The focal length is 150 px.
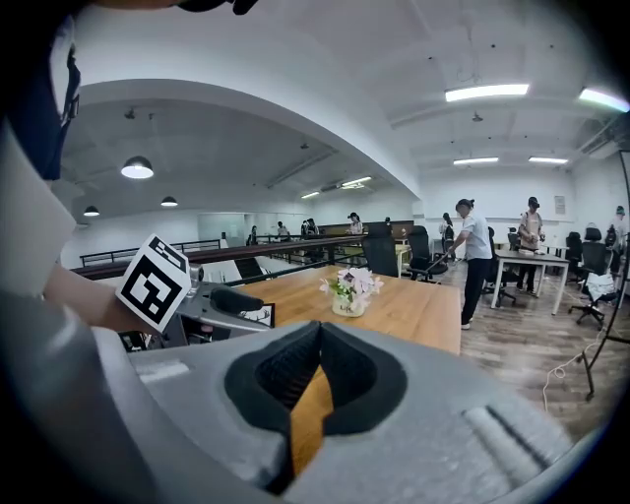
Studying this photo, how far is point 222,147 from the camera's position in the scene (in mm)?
2778

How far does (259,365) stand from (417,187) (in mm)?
5824

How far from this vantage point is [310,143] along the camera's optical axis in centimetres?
318.3

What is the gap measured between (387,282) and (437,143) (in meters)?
4.67

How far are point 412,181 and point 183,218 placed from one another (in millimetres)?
7307

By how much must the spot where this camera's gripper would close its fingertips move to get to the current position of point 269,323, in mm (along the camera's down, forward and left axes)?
(208, 366, 161)

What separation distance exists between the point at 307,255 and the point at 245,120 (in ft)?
10.87

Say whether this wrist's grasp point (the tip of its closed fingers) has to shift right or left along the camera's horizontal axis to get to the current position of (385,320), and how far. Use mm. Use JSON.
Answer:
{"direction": "right", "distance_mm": 252}

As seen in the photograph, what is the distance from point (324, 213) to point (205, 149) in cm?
435.9

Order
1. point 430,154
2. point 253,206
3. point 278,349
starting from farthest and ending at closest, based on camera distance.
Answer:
point 253,206 → point 430,154 → point 278,349

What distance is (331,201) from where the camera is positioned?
572.2cm

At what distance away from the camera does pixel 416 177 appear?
13.867 ft

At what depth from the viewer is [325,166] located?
4491 millimetres

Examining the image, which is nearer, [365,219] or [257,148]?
[257,148]

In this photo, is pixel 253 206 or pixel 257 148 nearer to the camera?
pixel 257 148

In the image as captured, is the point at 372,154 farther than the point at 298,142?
No

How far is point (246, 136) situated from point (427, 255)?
14.426ft

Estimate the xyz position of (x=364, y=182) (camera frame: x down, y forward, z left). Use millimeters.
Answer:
(-2582, 5411, -1849)

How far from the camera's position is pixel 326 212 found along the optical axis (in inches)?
225.12

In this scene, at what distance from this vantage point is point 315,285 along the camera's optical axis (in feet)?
2.84

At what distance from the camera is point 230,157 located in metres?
3.33

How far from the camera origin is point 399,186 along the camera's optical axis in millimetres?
3391

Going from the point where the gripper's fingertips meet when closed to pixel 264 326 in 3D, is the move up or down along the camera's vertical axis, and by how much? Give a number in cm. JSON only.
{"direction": "down", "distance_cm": 4.6}

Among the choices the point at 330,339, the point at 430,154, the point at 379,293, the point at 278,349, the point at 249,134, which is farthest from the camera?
the point at 430,154

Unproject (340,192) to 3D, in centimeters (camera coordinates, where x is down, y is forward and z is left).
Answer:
(-224.4, 570.9, -90.5)

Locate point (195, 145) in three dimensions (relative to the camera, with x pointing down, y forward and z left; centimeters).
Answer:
(-234.8, 240.3, 277.1)

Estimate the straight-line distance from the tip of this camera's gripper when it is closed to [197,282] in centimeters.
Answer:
16.0
